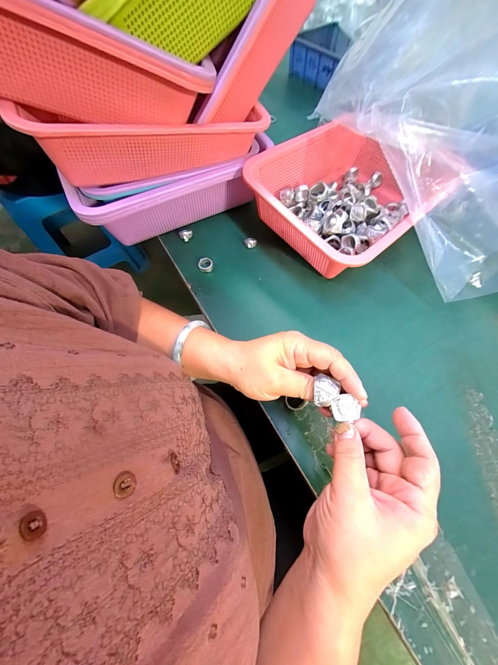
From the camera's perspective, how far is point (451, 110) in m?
0.36

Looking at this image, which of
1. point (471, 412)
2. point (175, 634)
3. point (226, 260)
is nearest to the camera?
point (175, 634)

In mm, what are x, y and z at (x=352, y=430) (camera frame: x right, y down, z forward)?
(81, 77, 192)

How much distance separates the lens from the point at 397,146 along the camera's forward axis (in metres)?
0.30

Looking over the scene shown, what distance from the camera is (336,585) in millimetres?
148

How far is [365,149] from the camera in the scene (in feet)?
1.54

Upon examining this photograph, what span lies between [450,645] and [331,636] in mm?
156

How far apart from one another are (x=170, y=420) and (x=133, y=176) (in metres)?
0.32

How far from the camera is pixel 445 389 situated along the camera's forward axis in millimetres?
302

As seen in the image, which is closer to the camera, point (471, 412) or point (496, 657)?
point (496, 657)

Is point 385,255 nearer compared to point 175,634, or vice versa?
point 175,634

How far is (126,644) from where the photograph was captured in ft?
0.38

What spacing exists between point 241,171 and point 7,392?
36.7 centimetres

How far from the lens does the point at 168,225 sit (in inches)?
15.53

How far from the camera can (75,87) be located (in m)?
0.23

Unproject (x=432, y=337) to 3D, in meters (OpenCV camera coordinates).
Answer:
(0.250, 0.006, 0.335)

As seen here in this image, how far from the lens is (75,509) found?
133 mm

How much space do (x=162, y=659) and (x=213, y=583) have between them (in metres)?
0.04

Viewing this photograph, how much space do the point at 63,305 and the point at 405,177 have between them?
40.4cm

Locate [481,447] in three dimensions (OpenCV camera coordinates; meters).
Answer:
(0.257, 0.127, 0.271)

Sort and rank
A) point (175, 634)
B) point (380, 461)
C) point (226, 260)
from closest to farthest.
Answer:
point (175, 634) → point (380, 461) → point (226, 260)

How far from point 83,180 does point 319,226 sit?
31.4cm

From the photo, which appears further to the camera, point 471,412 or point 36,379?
point 471,412
